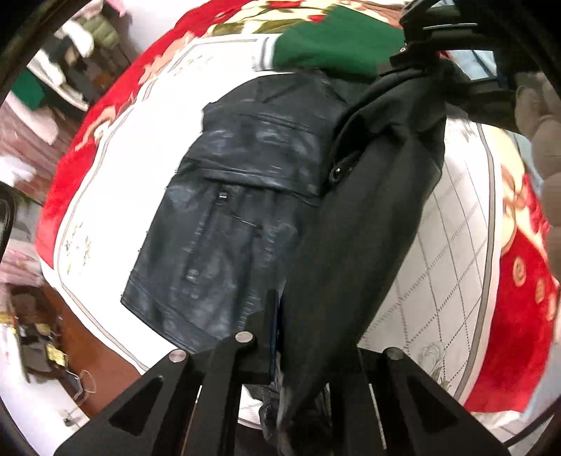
Need depth of point (163, 140) from the camera.
(A) 30.9 cm (B) 161.3 cm (C) 93.0 cm (D) 53.6 cm
(A) 30.9 cm
the depth at point (252, 160)?
(A) 55.5 cm (B) 26.2 cm (C) 117.3 cm
(B) 26.2 cm
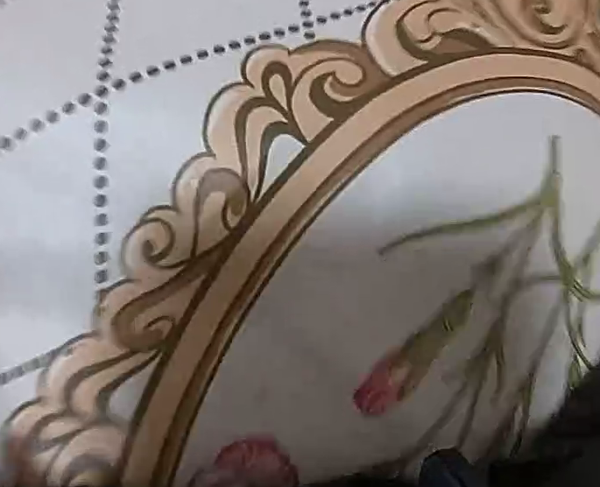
Need depth of point (584, 211) from the camera.
(A) 36.1 cm (B) 22.5 cm (C) 57.9 cm (D) 14.0 cm
(D) 14.0 cm
the depth at point (319, 62)?
(A) 13.5 cm (B) 7.2 cm
(A) 13.5 cm
